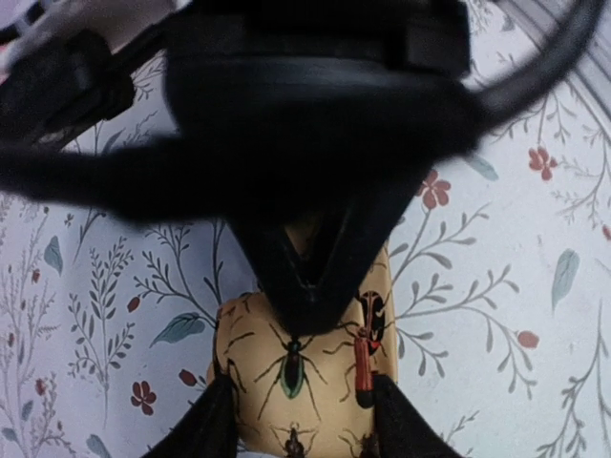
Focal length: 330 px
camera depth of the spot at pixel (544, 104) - 14 cm
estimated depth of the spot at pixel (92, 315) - 15 cm
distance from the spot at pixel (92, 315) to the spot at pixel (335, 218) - 15 cm
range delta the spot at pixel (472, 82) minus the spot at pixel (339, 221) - 7 cm
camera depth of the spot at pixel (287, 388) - 8 cm
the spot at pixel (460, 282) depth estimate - 12 cm
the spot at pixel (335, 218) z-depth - 10 cm
